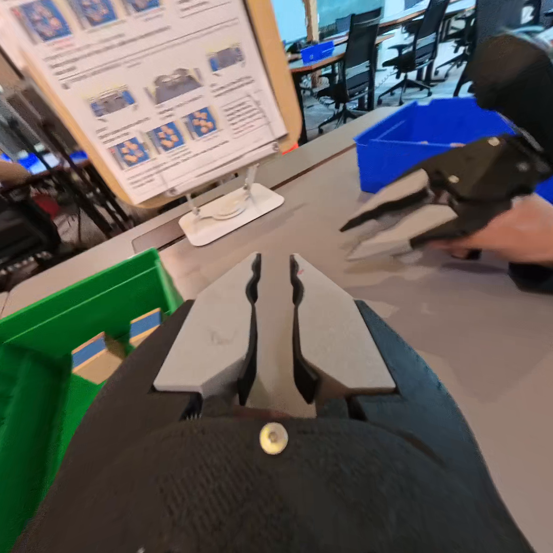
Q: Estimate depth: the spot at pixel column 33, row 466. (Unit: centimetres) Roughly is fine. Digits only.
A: 23
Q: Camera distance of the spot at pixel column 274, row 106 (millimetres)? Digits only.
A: 394
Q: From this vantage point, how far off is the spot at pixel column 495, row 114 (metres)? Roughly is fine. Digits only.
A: 0.41
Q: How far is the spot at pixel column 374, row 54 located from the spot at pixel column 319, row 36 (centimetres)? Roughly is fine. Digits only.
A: 367
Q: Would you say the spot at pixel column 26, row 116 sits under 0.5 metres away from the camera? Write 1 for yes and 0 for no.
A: 0
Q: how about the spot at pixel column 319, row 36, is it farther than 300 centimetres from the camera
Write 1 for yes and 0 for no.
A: 1
